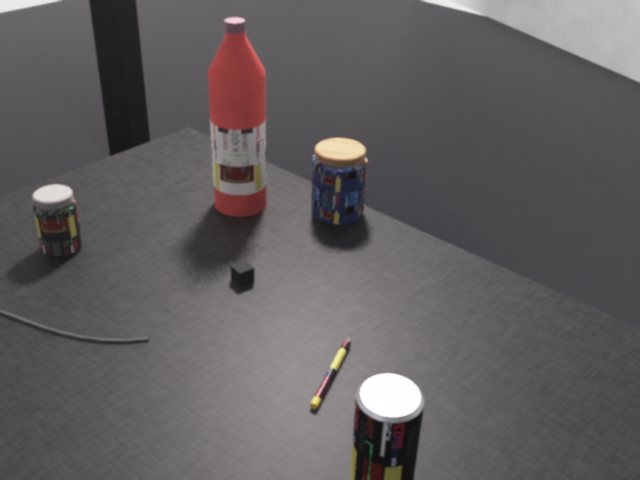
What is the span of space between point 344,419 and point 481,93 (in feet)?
11.814

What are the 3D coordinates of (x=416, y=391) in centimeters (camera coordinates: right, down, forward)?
(9.4, 14.7, 73.2)

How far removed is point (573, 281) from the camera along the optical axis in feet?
8.781

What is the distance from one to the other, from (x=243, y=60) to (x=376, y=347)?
47.1 cm

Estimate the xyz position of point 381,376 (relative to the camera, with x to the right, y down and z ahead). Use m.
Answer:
(0.061, 0.136, 0.749)

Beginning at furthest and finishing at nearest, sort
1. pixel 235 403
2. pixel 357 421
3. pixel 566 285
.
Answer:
pixel 566 285, pixel 235 403, pixel 357 421

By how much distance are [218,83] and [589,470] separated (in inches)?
28.66

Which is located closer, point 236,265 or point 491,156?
point 236,265

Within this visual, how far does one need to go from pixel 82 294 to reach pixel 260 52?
384.9cm

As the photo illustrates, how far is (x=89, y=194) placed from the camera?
4.240ft

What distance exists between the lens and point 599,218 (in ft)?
10.041

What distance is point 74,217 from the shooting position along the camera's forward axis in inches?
43.68

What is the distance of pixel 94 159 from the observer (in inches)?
133.17

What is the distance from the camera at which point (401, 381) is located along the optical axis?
744 millimetres

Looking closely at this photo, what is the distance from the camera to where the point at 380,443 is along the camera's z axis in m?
0.719

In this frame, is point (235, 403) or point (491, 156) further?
point (491, 156)

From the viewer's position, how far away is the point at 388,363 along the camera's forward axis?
3.109 ft
